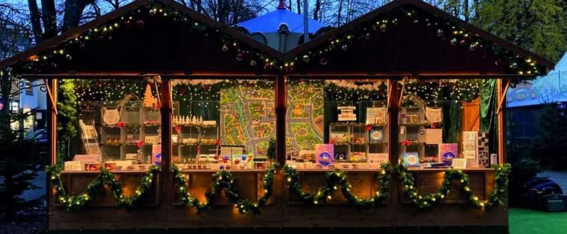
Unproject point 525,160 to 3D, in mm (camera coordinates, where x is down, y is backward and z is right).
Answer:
(1116, -12383, 6254)

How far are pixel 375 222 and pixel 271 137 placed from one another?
7.91 ft

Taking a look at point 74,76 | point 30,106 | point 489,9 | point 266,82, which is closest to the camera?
point 74,76

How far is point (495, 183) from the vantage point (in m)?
7.74

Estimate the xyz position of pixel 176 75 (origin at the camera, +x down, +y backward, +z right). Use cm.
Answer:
(-64, -748, -167)

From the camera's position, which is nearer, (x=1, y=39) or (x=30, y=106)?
(x=1, y=39)

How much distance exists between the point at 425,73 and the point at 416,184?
1.79 meters

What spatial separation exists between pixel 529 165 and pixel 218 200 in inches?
289

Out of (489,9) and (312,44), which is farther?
(489,9)

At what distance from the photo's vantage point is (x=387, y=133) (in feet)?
26.6

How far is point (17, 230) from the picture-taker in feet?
27.6

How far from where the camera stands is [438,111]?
888cm

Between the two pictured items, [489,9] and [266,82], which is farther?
[489,9]

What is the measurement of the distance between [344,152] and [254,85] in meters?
2.06

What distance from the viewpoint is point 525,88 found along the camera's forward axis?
68.0ft

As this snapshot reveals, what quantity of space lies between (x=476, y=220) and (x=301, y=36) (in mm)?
5999

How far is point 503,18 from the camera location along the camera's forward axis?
18.3 metres

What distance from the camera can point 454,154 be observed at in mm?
8383

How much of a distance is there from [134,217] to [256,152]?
2.40 m

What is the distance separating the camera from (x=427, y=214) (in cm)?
773

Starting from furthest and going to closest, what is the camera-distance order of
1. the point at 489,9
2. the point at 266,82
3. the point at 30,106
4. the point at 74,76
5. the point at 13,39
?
the point at 30,106 → the point at 489,9 → the point at 13,39 → the point at 266,82 → the point at 74,76

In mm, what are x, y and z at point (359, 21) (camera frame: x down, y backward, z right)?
(-1473, -7348, 1165)

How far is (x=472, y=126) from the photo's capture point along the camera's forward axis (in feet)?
28.4
